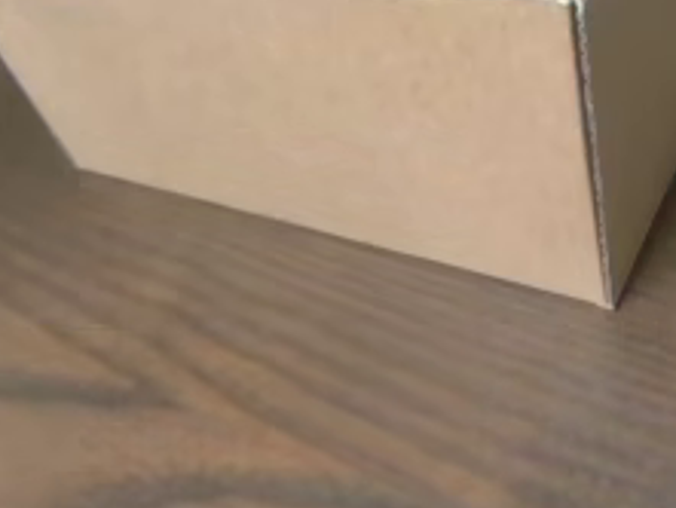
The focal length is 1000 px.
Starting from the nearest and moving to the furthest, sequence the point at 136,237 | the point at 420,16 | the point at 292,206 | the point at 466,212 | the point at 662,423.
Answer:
the point at 420,16 → the point at 662,423 → the point at 466,212 → the point at 292,206 → the point at 136,237

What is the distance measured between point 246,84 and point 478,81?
0.223ft

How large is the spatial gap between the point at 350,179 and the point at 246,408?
0.067 metres

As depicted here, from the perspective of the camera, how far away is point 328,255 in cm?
29.3

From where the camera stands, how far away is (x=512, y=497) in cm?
22.8

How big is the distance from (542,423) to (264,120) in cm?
10.6

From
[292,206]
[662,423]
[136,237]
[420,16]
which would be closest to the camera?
[420,16]

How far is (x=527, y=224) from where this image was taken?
0.243 metres

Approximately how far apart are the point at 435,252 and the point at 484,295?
0.063 feet

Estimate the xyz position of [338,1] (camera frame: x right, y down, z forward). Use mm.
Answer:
(1, -53, 210)

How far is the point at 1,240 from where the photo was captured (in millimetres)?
338

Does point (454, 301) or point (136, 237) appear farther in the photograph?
point (136, 237)

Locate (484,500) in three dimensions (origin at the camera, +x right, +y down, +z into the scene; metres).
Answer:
(0.035, 0.058, 0.230)

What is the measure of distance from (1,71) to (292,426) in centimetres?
21.8

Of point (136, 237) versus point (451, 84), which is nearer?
point (451, 84)

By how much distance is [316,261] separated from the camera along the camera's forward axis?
29.4cm

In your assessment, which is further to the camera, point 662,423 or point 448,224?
point 448,224

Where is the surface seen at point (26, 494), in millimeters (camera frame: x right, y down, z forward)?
(-80, 63, 269)

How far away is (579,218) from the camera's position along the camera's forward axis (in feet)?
0.755

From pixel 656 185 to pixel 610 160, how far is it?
4.8cm

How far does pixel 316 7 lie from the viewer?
0.708 ft

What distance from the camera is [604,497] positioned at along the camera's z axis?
0.221 meters

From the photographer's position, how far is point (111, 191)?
1.114 ft
